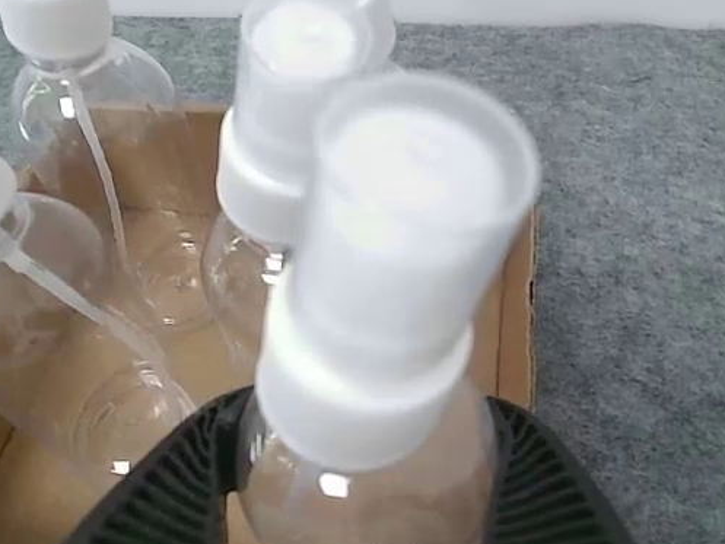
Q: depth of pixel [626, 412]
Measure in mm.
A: approximately 211 millimeters
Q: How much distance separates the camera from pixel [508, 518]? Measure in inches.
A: approximately 3.6 inches
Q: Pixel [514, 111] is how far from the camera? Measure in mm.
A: approximately 299 millimeters
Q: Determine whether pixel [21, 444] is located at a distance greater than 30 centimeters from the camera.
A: no
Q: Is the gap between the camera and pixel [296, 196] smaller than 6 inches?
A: yes
